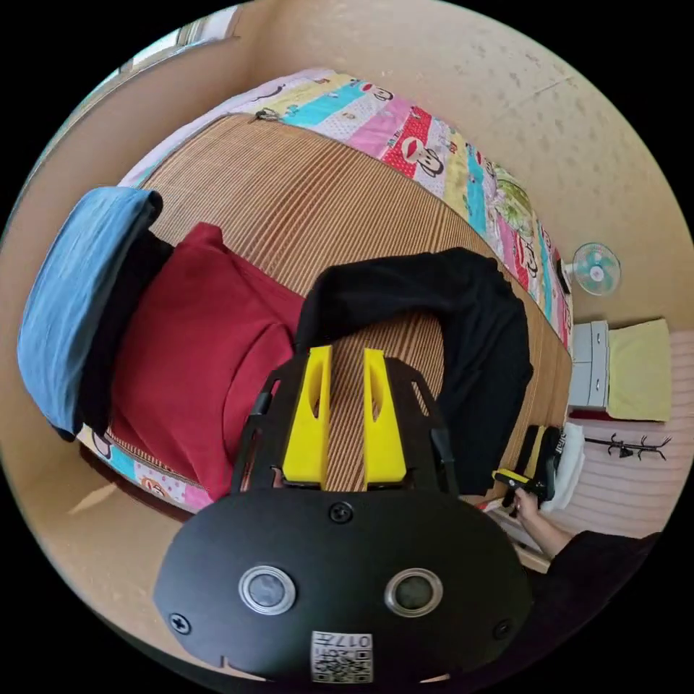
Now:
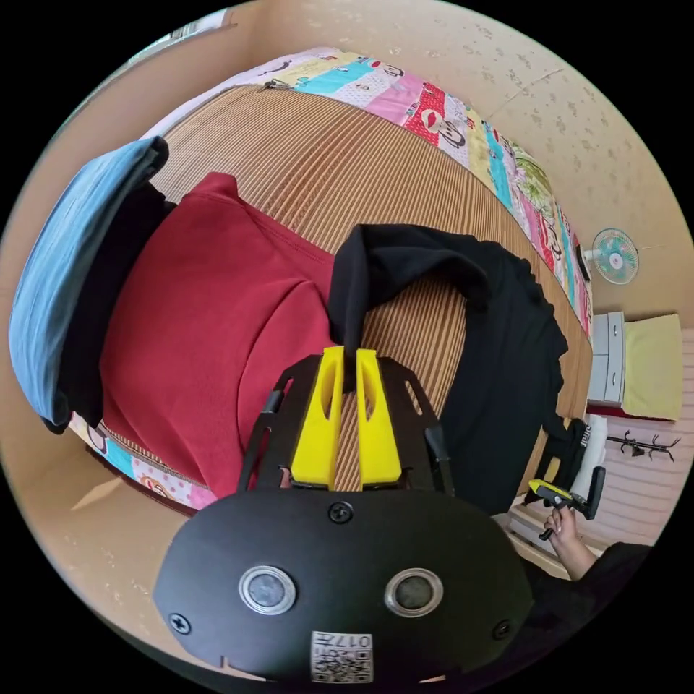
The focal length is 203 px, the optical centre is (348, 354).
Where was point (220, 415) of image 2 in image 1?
[210, 428]
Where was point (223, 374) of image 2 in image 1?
[212, 397]
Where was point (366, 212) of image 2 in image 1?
[335, 253]
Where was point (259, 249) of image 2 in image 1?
[240, 294]
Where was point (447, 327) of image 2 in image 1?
[406, 354]
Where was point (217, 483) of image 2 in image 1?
[205, 483]
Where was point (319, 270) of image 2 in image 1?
[289, 311]
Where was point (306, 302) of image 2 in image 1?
[277, 340]
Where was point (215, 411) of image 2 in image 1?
[205, 425]
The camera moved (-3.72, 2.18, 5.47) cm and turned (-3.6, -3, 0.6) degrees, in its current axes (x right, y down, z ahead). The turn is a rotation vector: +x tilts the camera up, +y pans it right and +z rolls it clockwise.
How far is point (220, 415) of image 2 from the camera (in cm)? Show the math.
In image 1: (210, 428)
Lens distortion: too large to triangulate
Estimated depth: about 17.6 cm
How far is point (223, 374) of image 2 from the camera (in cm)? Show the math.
In image 1: (212, 397)
Lens distortion: too large to triangulate
Estimated depth: about 18.0 cm
